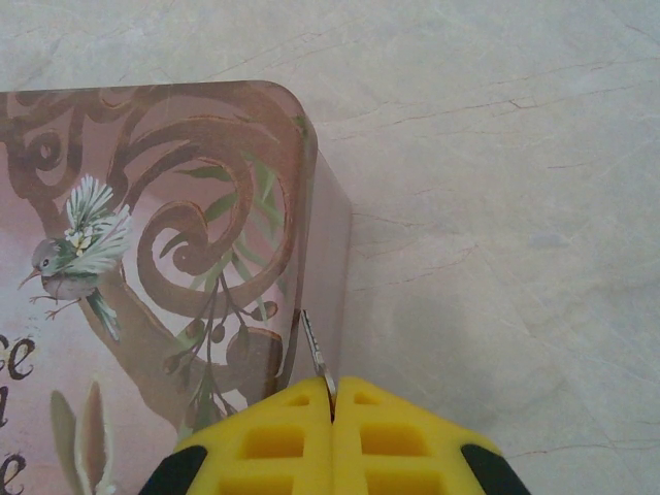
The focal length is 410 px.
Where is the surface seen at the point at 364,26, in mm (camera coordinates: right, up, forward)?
(19, 108, 195)

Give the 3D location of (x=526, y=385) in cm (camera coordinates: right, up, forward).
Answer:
(7.6, -5.1, 15.2)

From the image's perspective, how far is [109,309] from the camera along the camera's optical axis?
0.099 metres

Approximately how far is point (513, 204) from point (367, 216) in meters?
0.060

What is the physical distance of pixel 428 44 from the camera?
0.607 ft

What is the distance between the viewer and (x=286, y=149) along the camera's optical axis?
9.9 centimetres

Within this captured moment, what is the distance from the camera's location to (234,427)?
7.1cm

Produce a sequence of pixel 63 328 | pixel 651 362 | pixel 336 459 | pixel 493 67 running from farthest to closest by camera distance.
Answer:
pixel 493 67
pixel 651 362
pixel 63 328
pixel 336 459

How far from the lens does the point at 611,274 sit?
0.152m

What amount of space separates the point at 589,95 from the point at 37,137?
0.199 metres

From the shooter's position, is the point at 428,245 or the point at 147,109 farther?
the point at 428,245

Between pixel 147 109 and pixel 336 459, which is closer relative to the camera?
pixel 336 459

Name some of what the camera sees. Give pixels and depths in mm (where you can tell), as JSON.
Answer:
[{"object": "tin", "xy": [155, 259], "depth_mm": 100}, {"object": "key", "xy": [316, 351]}]

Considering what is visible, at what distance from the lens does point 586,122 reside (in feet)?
0.535

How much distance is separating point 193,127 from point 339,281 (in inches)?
3.11

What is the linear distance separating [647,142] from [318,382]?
0.161 meters

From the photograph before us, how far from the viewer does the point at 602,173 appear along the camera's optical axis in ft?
0.519

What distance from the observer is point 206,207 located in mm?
100
